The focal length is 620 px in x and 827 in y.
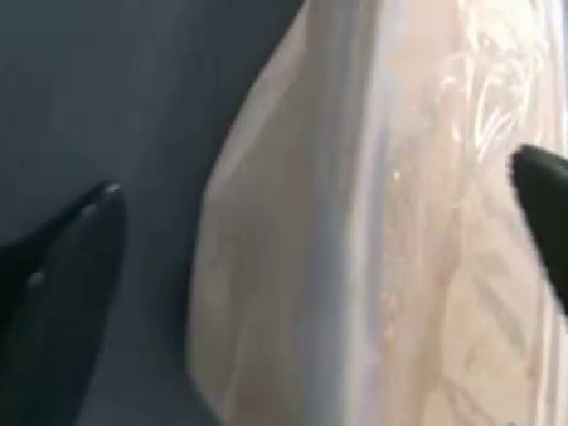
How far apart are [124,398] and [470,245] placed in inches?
4.51

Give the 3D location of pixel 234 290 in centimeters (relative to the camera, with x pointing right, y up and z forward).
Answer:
(-1.1, -1.2, 13.3)

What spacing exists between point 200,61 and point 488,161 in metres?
0.103

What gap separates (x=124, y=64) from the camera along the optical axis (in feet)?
0.394

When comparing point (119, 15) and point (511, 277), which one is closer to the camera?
point (119, 15)

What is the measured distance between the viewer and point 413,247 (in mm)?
177

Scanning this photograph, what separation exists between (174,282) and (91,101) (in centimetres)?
3.7

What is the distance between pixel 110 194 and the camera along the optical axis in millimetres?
114

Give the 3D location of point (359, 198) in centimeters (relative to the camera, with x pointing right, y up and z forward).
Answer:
(1.1, 0.2, 9.3)

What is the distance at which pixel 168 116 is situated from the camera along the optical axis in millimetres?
132

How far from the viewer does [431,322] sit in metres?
0.178

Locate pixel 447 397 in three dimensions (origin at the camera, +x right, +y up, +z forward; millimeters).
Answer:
(45, -38, 174)

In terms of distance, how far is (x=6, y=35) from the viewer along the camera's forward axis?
3.84 inches

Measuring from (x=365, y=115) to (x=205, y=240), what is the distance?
0.173 feet

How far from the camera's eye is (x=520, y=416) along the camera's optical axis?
179mm

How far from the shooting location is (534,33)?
0.196 m

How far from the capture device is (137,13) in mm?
123

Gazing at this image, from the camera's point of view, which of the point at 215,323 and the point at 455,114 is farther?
the point at 455,114

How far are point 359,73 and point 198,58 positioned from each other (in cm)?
5.8

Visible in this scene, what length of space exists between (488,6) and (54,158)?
0.448ft
